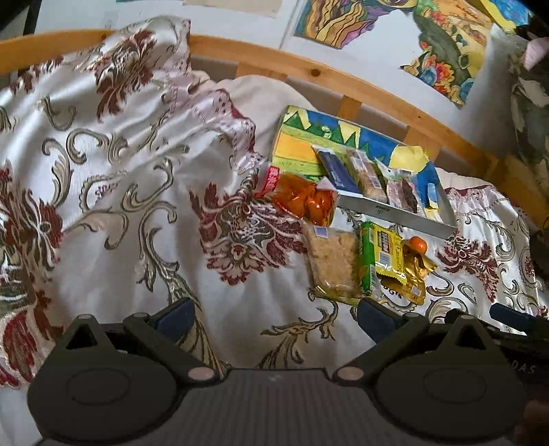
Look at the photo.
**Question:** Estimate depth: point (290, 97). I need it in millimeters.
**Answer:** 483 mm

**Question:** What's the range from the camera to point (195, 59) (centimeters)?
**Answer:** 46.9 cm

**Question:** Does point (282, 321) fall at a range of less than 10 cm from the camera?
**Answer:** no

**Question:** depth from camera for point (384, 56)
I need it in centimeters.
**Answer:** 48.1 cm

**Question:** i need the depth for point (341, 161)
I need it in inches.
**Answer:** 17.5 in

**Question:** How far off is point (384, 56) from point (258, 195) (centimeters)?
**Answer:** 52.6 cm

